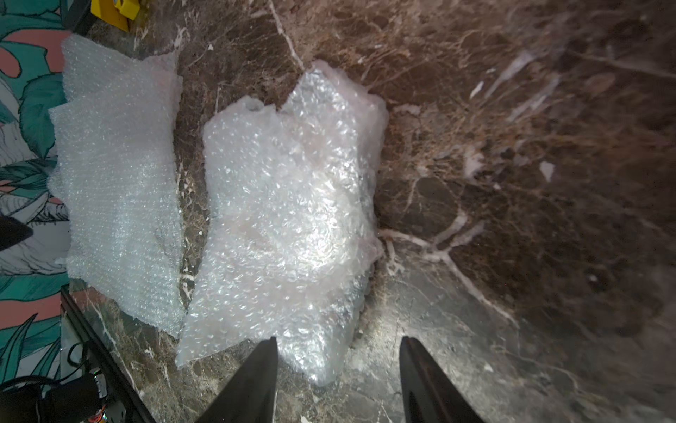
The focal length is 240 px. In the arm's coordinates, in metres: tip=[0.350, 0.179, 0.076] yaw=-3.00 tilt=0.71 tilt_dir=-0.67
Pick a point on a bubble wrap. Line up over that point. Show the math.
Bubble wrap: at (113, 178)
Going straight down, the gripper lands at: (387, 306)
Gap right in the picture ≈ -0.404 m
Gap up in the picture ≈ 0.108 m
Picture right, in the arm's axes = (cos(yaw), sin(yaw)) = (cos(-3.00), sin(-3.00)) = (-0.990, -0.141)
Picture up, in the arm's axes = (-sin(yaw), cos(yaw)) = (0.141, -0.990)
Move = gap right × picture right + gap up × picture up = -0.404 × (-0.990, -0.141) + 0.108 × (0.141, -0.990) = (0.415, -0.050) m
New position = tip + move = (0.350, 0.179) + (0.415, -0.050) = (0.765, 0.129) m
Distance to move = √(0.415² + (-0.050)²) = 0.418 m
Lined up to begin with (within 0.02 m)? 0.418 ≥ 0.02, so no
